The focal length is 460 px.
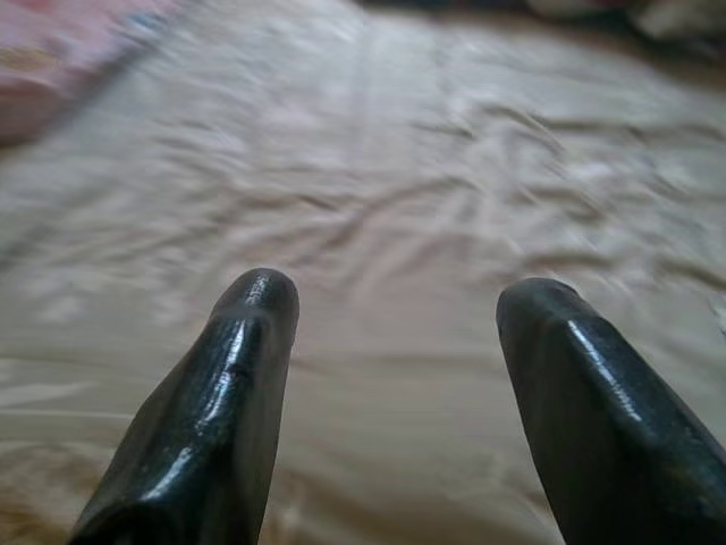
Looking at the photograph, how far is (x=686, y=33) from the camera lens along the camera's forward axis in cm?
89.9

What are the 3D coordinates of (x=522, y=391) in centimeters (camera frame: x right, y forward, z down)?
(3.3, 9.2, 2.4)

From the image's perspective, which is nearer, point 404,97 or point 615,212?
point 615,212

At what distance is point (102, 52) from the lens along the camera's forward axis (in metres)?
0.599

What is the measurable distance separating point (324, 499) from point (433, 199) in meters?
0.342

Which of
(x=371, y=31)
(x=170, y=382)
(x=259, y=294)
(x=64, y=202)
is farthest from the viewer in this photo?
(x=371, y=31)

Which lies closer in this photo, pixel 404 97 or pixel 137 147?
pixel 137 147

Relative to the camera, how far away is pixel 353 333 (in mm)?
384

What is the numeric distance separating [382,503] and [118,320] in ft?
0.810

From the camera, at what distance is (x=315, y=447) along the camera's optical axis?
31.5 centimetres

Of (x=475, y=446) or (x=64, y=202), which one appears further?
(x=64, y=202)

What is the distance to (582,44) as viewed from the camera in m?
0.918

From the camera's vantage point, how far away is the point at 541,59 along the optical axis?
0.853 m

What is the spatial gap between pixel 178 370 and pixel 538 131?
0.706 metres

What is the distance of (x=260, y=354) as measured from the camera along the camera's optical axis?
0.230 ft

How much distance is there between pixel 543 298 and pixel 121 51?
2.367 ft

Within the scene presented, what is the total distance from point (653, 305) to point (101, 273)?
1.691ft

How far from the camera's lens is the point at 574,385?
7.0 centimetres

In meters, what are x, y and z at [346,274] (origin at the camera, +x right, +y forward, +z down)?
(-0.011, 0.430, 0.001)

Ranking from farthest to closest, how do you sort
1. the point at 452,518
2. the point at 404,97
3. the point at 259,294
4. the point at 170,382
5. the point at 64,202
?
the point at 404,97 > the point at 64,202 > the point at 452,518 > the point at 259,294 > the point at 170,382

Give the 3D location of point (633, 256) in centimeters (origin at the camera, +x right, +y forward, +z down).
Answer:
(29.9, 48.7, -1.9)

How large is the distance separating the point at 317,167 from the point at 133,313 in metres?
0.269

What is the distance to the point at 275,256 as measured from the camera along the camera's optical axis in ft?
1.431
